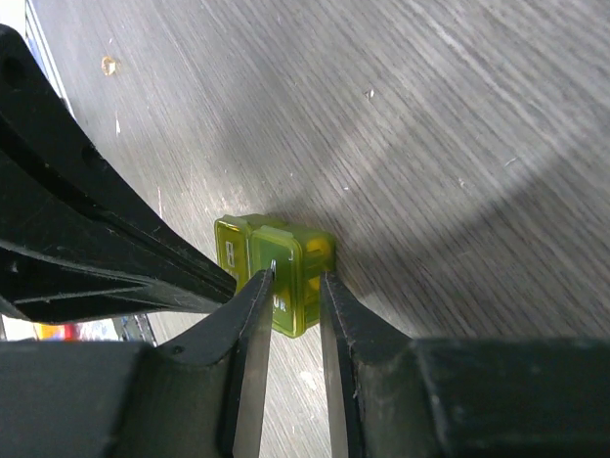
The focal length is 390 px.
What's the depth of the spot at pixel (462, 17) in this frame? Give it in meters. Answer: 0.106
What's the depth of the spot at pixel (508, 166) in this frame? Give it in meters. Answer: 0.103
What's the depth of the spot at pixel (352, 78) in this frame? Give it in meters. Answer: 0.137
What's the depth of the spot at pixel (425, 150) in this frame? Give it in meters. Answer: 0.120
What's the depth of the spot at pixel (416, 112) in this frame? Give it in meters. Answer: 0.121
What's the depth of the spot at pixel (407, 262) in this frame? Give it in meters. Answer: 0.132
